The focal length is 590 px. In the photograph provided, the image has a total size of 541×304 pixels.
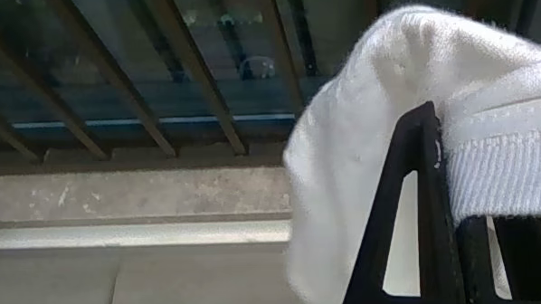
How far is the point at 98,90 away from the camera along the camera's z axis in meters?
0.97

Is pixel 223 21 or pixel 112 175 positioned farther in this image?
pixel 112 175

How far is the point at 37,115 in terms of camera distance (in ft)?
3.49

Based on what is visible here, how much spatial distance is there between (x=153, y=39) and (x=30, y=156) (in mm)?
431

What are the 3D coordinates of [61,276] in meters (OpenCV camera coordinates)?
(-0.426, 0.259, 1.346)

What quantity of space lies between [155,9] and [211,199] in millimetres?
458

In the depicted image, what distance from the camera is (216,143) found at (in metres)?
1.13

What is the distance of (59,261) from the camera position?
134.9cm

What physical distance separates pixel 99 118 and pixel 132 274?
40.3 cm

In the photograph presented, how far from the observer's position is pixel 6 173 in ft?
3.95

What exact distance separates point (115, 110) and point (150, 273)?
41.9cm

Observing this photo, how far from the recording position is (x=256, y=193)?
1.14 meters

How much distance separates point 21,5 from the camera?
81.6 centimetres

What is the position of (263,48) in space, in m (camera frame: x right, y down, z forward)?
(-0.006, -0.146, 0.842)

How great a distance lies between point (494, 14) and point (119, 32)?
501 mm

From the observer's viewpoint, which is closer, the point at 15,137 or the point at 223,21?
the point at 223,21

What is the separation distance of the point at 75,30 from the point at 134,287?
25.61 inches

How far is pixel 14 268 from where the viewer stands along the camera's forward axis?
4.481 ft

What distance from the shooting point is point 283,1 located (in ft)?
2.48

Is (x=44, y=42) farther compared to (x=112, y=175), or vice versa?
(x=112, y=175)

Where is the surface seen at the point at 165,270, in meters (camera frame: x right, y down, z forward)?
(-0.209, 0.245, 1.288)
